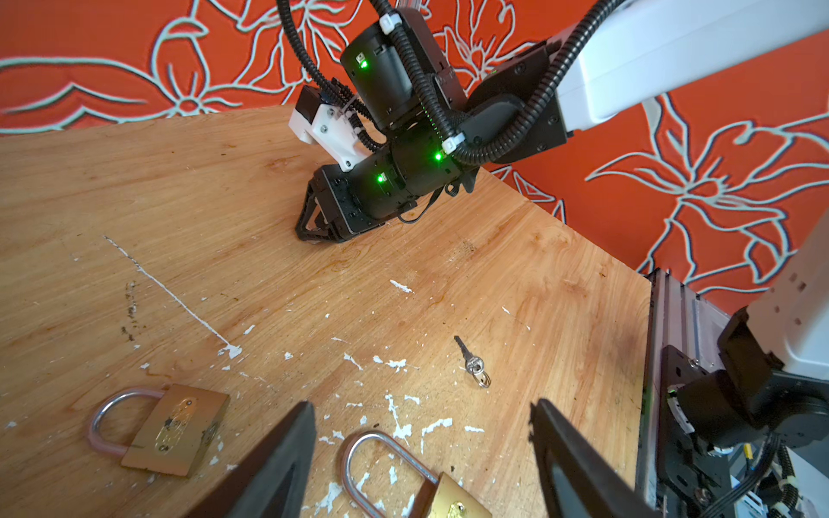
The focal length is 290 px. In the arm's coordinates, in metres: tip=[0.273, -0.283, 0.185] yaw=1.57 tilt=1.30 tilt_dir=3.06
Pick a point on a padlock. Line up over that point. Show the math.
Padlock: pixel (177, 432)
Where the gripper would land: (351, 509)
Error right in the image ≈ -0.123 m
Error up in the image ≈ 0.032 m
Image right, in the arm's axes = (cos(yaw), sin(yaw)) = (cos(1.57), sin(1.57)) = (0.001, 1.000)
Image up, in the arm's axes = (-sin(yaw), cos(yaw)) = (-1.000, 0.001)
Move = error right × image right + error up × image up = -0.123 × (0.001, 1.000) + 0.032 × (-1.000, 0.001) = (-0.032, -0.123) m
Target = tip + move = (0.273, -0.283) + (-0.032, -0.123) = (0.241, -0.406) m
Length of the move = √((-0.032)² + (-0.123)²) = 0.127 m
Lined up before moving (within 0.02 m)? 0.127 ≥ 0.02, so no
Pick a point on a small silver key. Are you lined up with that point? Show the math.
Small silver key: pixel (473, 360)
Where the gripper would land: (351, 509)
Error right in the image ≈ 0.110 m
Error up in the image ≈ 0.118 m
Image right, in the arm's axes = (cos(yaw), sin(yaw)) = (cos(1.57), sin(1.57)) = (0.001, 1.000)
Image up, in the arm's axes = (-sin(yaw), cos(yaw)) = (-1.000, 0.001)
Move = error right × image right + error up × image up = 0.110 × (0.001, 1.000) + 0.118 × (-1.000, 0.001) = (-0.118, 0.110) m
Target = tip + move = (0.273, -0.283) + (-0.118, 0.110) = (0.155, -0.173) m
Length of the move = √((-0.118)² + 0.110²) = 0.161 m
Lined up (within 0.02 m)? 0.161 ≥ 0.02, so no
